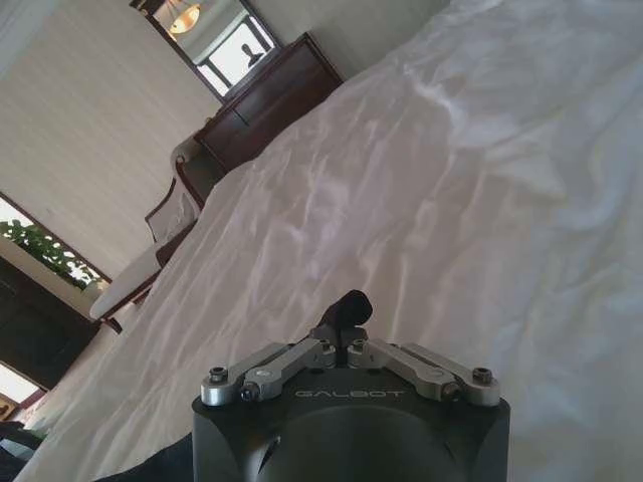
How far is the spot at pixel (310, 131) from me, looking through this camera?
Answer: roughly 4.1 feet
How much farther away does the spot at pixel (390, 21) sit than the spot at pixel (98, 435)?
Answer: roughly 8.2 feet
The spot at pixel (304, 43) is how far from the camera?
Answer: roughly 8.9 feet
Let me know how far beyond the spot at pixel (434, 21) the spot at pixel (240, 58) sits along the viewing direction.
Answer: roughly 6.3 feet
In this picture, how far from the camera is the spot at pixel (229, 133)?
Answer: roughly 10.0 feet
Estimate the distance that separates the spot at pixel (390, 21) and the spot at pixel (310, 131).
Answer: roughly 7.8 feet
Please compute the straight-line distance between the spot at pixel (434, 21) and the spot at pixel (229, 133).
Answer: roughly 6.8 feet
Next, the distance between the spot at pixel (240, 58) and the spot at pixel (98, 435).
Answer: roughly 10.5 feet
